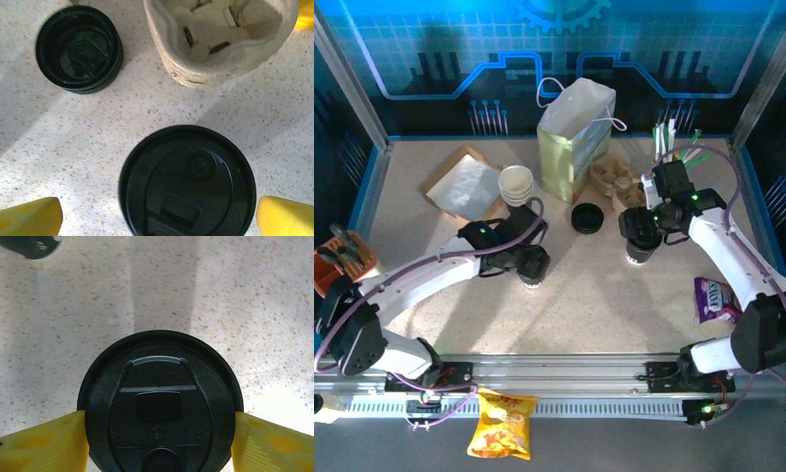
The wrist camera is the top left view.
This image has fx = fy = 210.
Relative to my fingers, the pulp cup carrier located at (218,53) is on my right.
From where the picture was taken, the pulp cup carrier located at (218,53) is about seventeen centimetres away.
